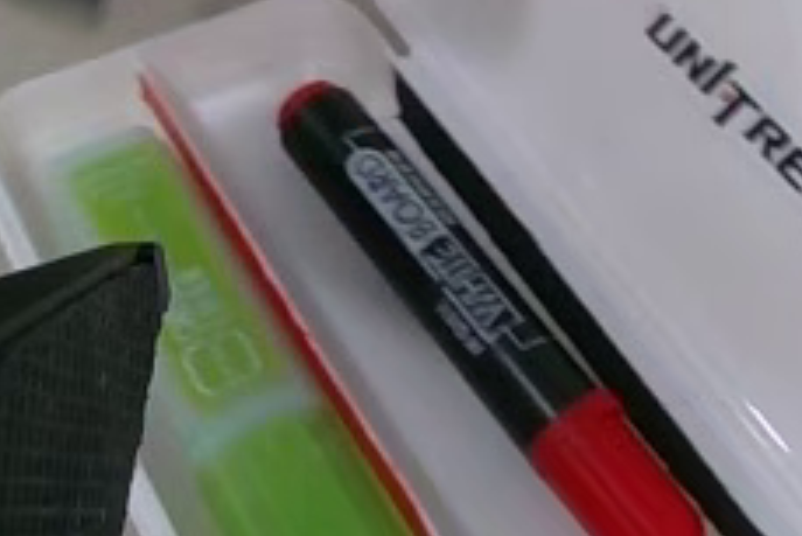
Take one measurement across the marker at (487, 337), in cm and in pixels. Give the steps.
Physical span ≈ 1.6 cm
Endpoints: (456, 363), (527, 306)
Span in pixels = √((527 − 456)² + (363 − 306)²) = 91 px
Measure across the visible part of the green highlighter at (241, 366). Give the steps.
Physical span ≈ 2.3 cm
Endpoints: (169, 411), (286, 340)
Span in pixels = √((286 − 169)² + (411 − 340)²) = 137 px
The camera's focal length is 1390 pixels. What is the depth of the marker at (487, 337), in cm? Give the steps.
Distance = focal length × physical span / span in pixels = 1390 × 1.6 / 91 = 24.4 cm
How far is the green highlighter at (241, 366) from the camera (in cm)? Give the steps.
Distance = focal length × physical span / span in pixels = 1390 × 2.3 / 137 = 23.3 cm
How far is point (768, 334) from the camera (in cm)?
24.5
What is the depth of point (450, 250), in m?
0.26
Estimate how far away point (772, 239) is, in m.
0.25
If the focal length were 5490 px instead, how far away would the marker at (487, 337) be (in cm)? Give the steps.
Distance = focal length × physical span / span in pixels = 5490 × 1.6 / 91 = 96.5 cm
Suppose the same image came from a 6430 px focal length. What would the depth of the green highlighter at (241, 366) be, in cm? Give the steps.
Distance = focal length × physical span / span in pixels = 6430 × 2.3 / 137 = 107.9 cm
